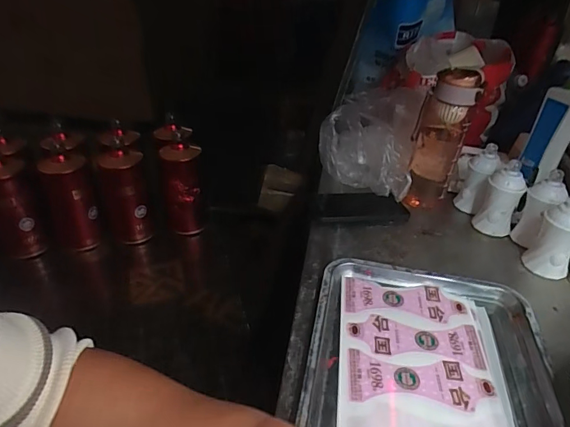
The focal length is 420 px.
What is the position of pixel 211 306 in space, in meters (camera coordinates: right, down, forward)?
(-0.123, 0.155, 0.701)

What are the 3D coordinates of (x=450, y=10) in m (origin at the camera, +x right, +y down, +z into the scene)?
(0.412, -0.505, 1.047)

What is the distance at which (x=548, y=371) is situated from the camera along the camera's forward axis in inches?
17.51

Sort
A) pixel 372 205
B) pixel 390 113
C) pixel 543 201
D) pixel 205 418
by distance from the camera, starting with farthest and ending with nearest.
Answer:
pixel 390 113, pixel 372 205, pixel 543 201, pixel 205 418

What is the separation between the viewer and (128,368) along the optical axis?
1.057 ft

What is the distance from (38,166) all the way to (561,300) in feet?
2.871

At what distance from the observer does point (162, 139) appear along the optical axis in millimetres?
865

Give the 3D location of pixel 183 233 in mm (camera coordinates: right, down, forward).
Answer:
(-216, 43, 889)

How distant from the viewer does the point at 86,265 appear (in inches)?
33.14

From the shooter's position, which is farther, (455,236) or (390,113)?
(390,113)

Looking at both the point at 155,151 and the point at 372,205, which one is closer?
the point at 372,205

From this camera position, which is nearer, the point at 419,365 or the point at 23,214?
the point at 419,365

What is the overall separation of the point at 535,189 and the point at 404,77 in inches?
15.79

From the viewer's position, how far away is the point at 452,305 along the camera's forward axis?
1.754ft

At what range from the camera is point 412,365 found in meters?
0.458

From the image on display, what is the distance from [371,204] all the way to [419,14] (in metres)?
0.535

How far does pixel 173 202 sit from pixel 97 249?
18.1cm

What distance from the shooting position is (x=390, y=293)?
542 millimetres

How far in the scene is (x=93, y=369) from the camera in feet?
1.057

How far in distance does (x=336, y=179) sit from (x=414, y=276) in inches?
11.52

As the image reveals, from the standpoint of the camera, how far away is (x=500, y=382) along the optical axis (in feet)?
1.460

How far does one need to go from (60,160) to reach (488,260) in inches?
29.60

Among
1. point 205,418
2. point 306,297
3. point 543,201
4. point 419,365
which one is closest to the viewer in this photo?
point 205,418
